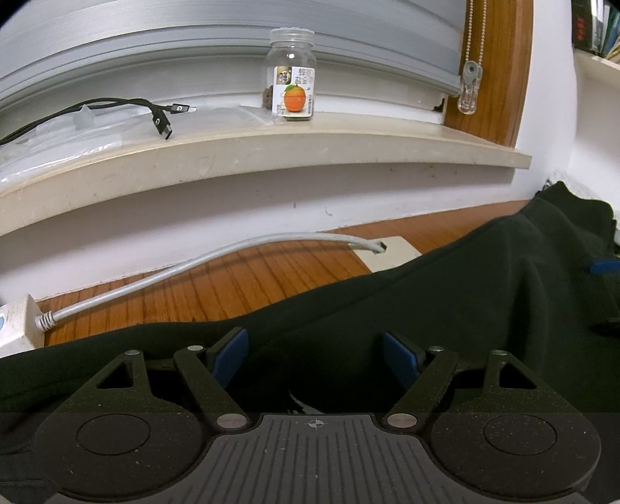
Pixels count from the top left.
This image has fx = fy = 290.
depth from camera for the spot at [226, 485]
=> That's 3.9cm.
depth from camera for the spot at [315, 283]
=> That's 23.1cm.
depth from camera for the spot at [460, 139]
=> That's 29.0cm.
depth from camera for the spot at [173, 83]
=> That's 21.1cm.
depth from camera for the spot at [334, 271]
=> That's 24.6cm.
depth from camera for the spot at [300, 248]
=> That's 26.8cm.
